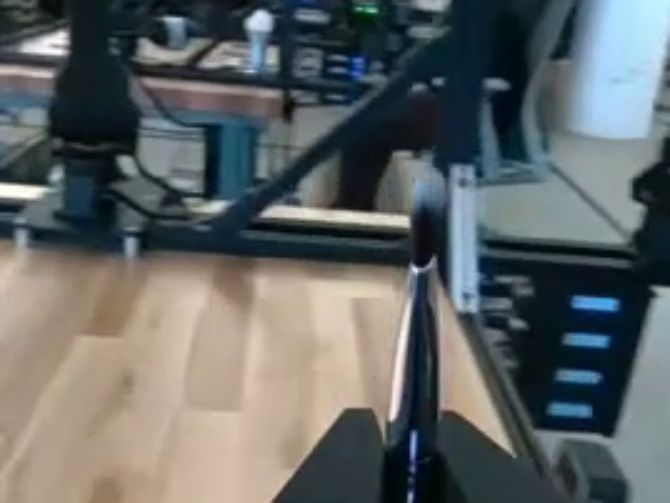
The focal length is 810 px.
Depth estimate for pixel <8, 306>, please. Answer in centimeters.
66.8 cm
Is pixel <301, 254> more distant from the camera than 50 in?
no
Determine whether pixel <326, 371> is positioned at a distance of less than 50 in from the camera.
yes
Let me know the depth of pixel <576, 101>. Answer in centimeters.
557.2 cm
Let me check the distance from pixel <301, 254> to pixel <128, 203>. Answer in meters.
0.186 m
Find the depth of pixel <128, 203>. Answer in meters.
0.846 m
